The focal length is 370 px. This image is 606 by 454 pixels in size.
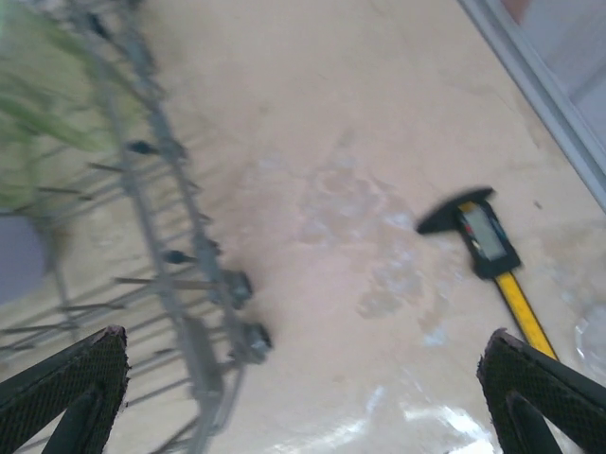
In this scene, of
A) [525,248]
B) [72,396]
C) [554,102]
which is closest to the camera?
[72,396]

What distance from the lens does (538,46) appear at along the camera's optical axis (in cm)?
37.3

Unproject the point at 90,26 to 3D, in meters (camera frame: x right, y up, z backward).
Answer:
(-0.152, 0.143, -0.267)

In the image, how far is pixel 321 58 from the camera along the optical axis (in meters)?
0.368

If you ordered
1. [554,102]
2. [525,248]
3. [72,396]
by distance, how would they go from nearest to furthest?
1. [72,396]
2. [525,248]
3. [554,102]

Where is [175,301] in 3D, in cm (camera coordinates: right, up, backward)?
(-11.1, -6.8, -33.0)

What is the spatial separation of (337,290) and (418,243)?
3.21 inches

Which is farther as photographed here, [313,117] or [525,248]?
[313,117]

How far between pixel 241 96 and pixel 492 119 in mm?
237

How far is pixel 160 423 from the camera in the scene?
1.061 ft

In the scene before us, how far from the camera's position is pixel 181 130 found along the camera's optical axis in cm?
37.4

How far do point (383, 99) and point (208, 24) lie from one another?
205 mm

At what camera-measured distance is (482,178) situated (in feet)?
1.068

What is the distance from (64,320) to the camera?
1.157ft

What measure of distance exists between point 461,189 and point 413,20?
176 millimetres

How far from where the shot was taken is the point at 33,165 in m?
0.361

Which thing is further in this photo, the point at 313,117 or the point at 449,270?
the point at 313,117

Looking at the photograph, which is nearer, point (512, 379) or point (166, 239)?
point (512, 379)

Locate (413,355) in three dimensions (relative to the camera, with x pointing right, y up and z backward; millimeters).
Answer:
(93, -108, -307)

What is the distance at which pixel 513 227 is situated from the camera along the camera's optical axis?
1.031 ft

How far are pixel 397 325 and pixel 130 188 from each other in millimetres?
260

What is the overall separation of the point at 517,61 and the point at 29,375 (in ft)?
1.401

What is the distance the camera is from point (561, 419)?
6.7 centimetres
